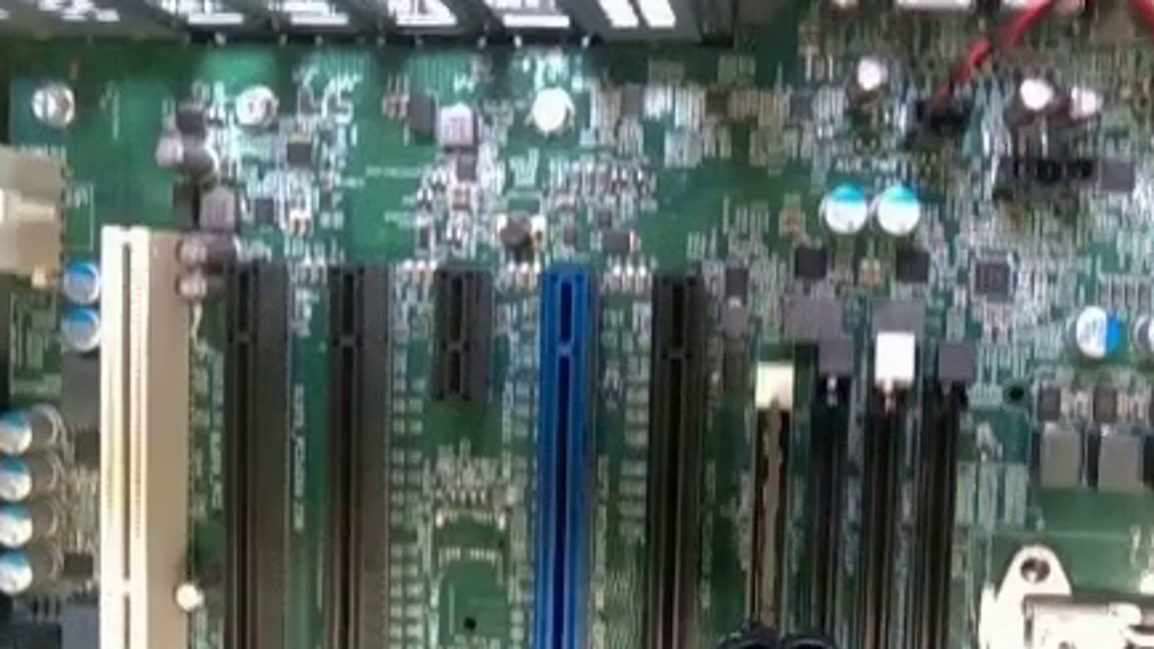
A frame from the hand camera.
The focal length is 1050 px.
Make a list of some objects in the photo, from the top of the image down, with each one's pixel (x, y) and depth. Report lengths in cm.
- white plastic connector: [894, 355]; 17.7 cm
- white plastic connector: [775, 381]; 17.6 cm

